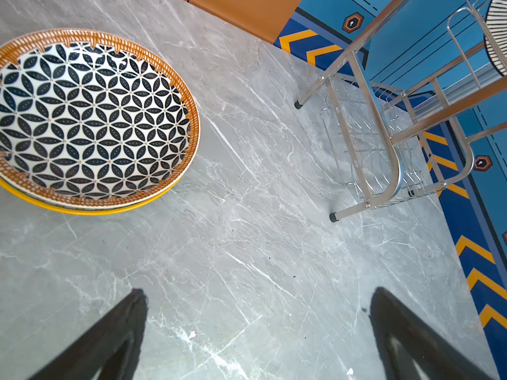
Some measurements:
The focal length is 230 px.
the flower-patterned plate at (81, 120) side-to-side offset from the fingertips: Left by 206 millimetres
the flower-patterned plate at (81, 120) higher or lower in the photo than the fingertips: Higher
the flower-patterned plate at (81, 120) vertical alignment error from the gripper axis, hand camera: Up by 15 millimetres
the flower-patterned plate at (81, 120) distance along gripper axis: 198 millimetres
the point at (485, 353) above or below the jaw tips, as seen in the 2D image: Below
